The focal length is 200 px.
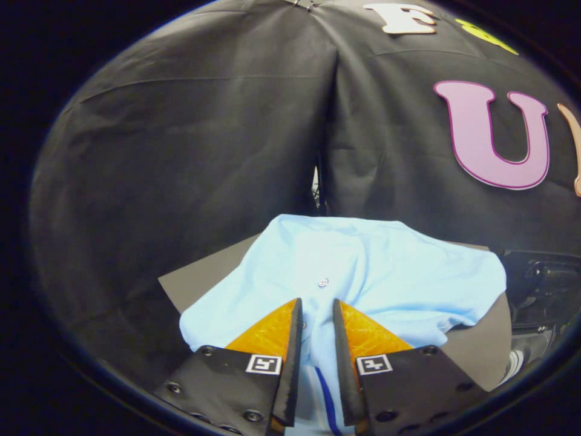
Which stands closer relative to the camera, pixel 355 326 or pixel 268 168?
pixel 355 326

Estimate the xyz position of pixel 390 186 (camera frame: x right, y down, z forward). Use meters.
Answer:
(0.256, -0.096, 0.461)

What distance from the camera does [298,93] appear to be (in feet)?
1.130

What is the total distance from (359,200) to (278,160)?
260 mm

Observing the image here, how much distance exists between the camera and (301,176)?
44.4cm

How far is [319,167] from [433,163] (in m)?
0.301

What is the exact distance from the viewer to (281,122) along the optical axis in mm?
353

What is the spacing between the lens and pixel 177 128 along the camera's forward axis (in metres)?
0.247

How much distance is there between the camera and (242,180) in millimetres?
353

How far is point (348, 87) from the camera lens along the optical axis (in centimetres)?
39.3

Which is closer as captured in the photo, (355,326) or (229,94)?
(355,326)

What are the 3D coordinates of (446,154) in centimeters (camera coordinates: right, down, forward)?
(35.1, -17.8, 33.3)

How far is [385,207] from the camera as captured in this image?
490mm

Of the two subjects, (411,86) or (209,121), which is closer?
(209,121)

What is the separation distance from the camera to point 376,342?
0.073m

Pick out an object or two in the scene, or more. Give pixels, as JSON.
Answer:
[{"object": "light blue shirt", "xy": [367, 272]}]

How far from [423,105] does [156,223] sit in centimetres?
61.3

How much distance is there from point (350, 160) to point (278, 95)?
0.874 ft
